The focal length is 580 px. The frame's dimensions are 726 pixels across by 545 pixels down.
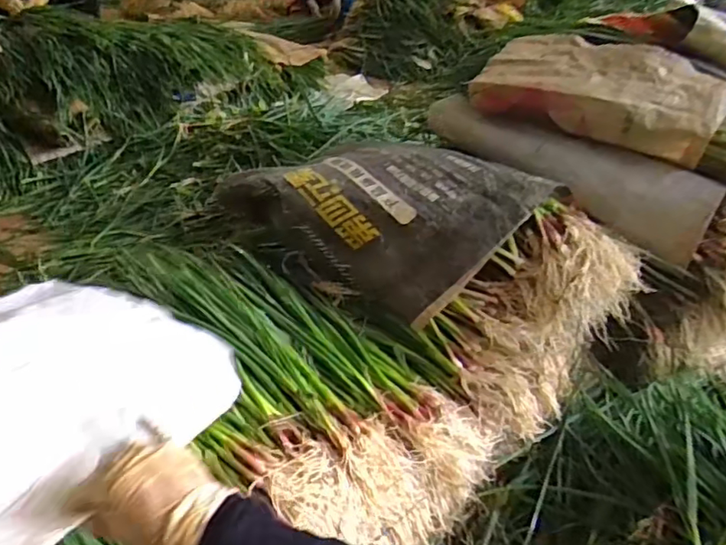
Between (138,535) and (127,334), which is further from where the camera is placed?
(127,334)

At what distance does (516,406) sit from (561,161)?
1.561 feet

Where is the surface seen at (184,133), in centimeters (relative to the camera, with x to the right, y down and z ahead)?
(-61.4, -47.8, 197.3)

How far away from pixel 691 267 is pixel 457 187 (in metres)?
0.414

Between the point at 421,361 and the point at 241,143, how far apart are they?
3.753 feet

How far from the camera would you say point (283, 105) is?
197.4 cm

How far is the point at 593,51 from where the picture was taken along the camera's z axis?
3.698 feet

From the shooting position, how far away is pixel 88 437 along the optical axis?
572 mm

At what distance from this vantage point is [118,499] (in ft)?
1.444

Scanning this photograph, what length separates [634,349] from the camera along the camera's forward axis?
1.032 meters

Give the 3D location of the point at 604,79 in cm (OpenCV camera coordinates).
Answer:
(43.6, -35.1, 109.3)

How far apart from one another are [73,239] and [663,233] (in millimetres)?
1472

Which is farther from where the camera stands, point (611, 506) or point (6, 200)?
point (6, 200)

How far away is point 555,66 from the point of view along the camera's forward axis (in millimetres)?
1134

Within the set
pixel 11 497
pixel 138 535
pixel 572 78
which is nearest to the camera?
pixel 138 535

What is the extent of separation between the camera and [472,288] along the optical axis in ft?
3.158

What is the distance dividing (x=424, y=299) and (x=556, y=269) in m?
0.204

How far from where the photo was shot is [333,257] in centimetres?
102.8

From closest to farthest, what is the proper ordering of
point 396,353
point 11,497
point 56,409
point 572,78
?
1. point 11,497
2. point 56,409
3. point 396,353
4. point 572,78

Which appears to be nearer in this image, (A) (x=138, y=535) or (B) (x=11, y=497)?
(A) (x=138, y=535)

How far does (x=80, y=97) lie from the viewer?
1.841m

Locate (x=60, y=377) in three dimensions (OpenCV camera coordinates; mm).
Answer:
(-334, 116, 623)

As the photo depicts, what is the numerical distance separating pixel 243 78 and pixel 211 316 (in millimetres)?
1754
